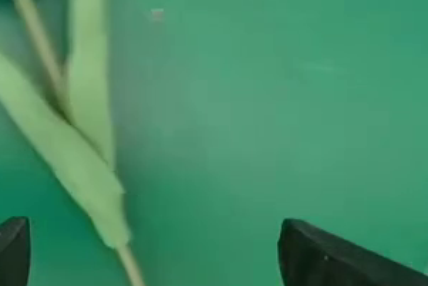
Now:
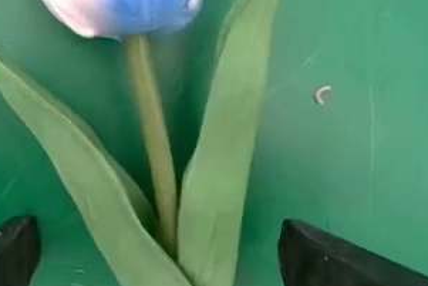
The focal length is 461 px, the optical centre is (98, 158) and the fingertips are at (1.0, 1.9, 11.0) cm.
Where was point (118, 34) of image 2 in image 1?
out of view
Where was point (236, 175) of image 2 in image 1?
[97, 62]
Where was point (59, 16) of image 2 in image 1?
out of view
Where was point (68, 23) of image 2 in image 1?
out of view
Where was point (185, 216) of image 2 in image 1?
[73, 94]
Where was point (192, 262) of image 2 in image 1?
[82, 121]
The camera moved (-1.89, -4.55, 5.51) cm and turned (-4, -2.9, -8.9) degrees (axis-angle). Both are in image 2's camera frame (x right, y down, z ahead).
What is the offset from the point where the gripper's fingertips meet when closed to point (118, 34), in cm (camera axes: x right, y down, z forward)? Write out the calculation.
In image 1: out of view, so can't triangulate
Estimated depth ≈ 9.2 cm
Right of the camera = (x - centre x) · depth / focal length = (118 - 98) · 9.2 / 461 = 0.4 cm
Down from the camera = (y - centre y) · depth / focal length = (34 - 158) · 9.2 / 461 = -2.5 cm
Offset = (right, down, depth) - fingertips = (0.4, -2.5, 9.2) - (1.0, 1.9, 11.0) = (-0.6, -4.4, -1.8) cm
Between the fingers? no
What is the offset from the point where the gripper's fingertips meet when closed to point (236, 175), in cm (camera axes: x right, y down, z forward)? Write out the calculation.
In image 1: (97, 62)
Lens distortion: small
Corrected for the turn = (97, 62) rotated by (4, 2.9, 8.9) degrees = (138, 31)
Disparity in y = 31 - 175 = -144 px
Pixels from centre = 31 - 158 = -127 px
Depth = (focal length · move down - pixels from centre · move ahead) / disparity = (461 · (-4.55) - (-127) · 5.51) / (-144) = (-2097.55 - (-699.77)) / (-144) = -1397.78 / (-144) = 9.7 cm
Right of the camera = (x - centre x) · depth / focal length = (236 - 98) · 9.7 / 461 = 2.9 cm
Down from the camera = (y - centre y) · depth / focal length = (175 - 158) · 9.7 / 461 = 0.4 cm
Offset = (right, down, depth) - fingertips = (2.9, 0.4, 9.7) - (1.0, 1.9, 11.0) = (1.9, -1.5, -1.3) cm
Between the fingers? no
